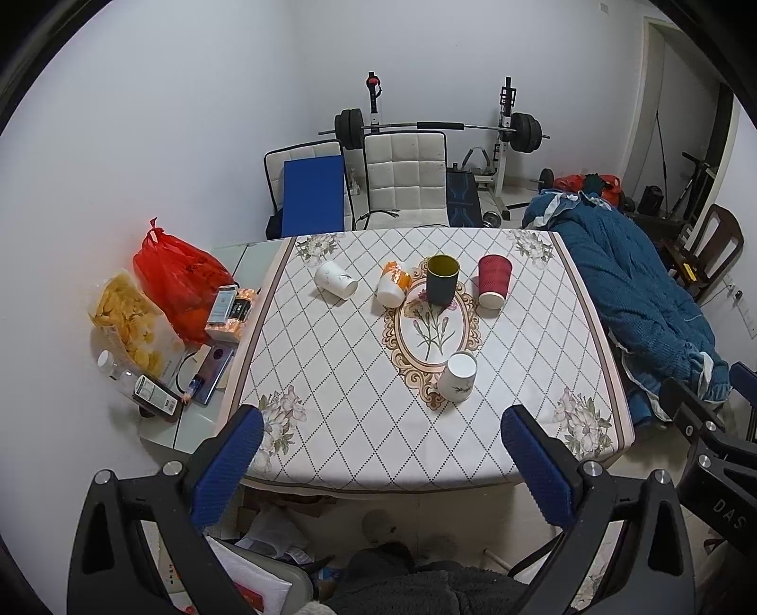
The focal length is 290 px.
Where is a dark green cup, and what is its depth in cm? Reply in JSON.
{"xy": [443, 267], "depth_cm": 62.6}
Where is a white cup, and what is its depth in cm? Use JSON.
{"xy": [332, 278], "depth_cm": 67.6}
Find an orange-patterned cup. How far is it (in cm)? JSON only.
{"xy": [395, 280], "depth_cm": 63.7}
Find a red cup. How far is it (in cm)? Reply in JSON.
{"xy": [495, 270], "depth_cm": 62.8}
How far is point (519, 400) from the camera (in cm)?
51.6
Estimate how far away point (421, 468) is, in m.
0.46
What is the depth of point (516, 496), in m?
0.96
